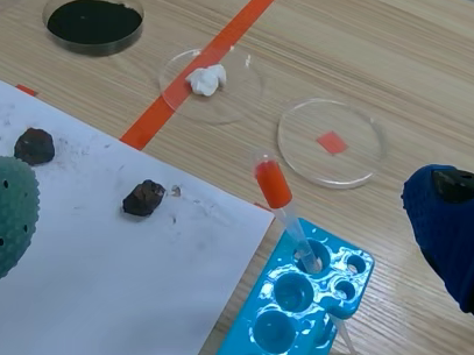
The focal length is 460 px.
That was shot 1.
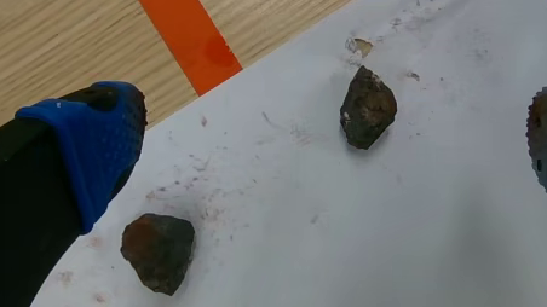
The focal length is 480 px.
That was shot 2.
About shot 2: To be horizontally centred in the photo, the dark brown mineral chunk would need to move left.
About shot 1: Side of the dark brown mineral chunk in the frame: left.
